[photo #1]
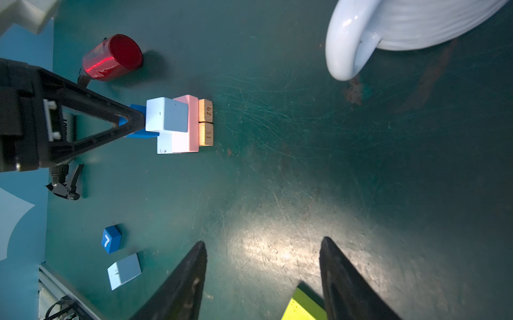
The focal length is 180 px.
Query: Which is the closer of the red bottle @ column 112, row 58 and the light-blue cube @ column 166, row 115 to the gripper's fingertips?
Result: the light-blue cube
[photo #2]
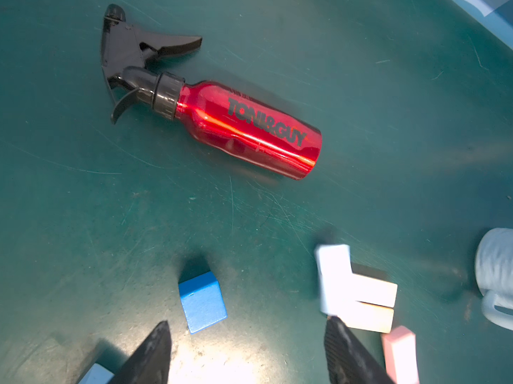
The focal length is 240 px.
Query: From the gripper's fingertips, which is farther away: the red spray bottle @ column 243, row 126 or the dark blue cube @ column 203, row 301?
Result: the red spray bottle
